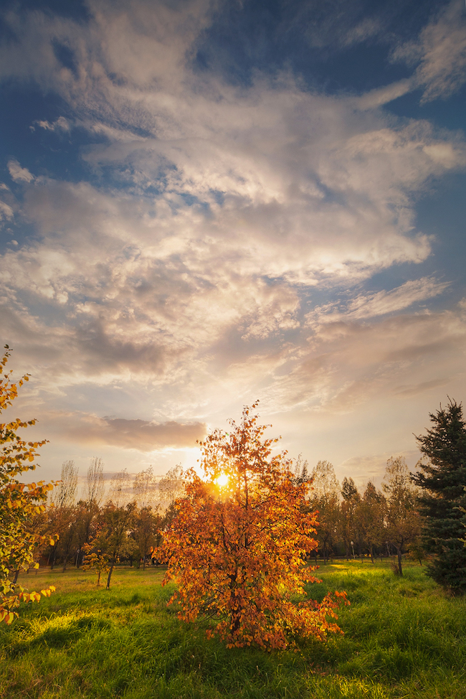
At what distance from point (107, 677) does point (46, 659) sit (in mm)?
2262

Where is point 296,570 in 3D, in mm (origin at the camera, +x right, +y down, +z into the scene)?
(2025, 7038, 10359)

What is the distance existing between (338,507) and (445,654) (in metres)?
56.8

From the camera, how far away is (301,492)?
424 inches

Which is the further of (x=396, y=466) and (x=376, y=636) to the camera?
(x=396, y=466)

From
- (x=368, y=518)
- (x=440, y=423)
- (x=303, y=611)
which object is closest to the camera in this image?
(x=303, y=611)

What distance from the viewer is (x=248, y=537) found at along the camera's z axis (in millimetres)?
10352

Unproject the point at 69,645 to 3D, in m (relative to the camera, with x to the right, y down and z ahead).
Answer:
(-5.21, 9.44, 10.36)

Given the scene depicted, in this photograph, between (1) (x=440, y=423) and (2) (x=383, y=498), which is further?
(2) (x=383, y=498)

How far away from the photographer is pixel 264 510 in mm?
10336

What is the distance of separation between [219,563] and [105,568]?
23003 mm

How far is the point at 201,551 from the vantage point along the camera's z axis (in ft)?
32.9

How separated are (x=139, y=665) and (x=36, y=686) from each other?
2470 mm

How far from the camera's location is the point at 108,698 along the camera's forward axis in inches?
294

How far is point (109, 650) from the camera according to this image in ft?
31.8

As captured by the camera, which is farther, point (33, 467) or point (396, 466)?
point (396, 466)

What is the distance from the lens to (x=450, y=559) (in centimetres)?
1738

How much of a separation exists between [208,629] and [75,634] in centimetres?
472

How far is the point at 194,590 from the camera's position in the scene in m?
9.76

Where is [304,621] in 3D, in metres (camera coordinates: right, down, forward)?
(2.16, 8.23, 9.82)

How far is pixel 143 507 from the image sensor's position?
67.9m

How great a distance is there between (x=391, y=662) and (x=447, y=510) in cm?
1336

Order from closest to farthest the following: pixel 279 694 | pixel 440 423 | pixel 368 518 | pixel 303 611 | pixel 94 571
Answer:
pixel 279 694 → pixel 303 611 → pixel 440 423 → pixel 94 571 → pixel 368 518
